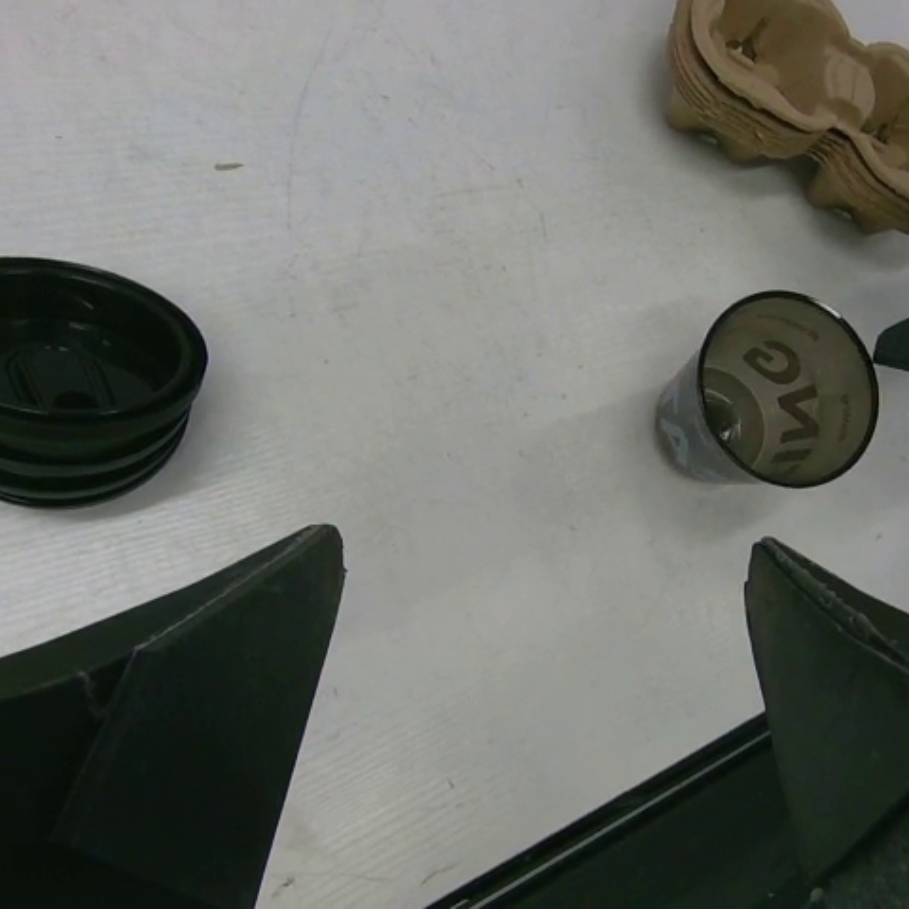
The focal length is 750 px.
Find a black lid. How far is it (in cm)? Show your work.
Pixel: (84, 364)
Opposite edges: (85, 267), (85, 504)
Apparent size = 504 - 267 = 237 px
Actual size ≈ 8.9 cm
Distance = focal length · actual size / apparent size = 750 · 8.9 / 237 = 28.2 cm
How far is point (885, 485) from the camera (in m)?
0.464
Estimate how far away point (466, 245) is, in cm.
38.7
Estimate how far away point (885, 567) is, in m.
0.452
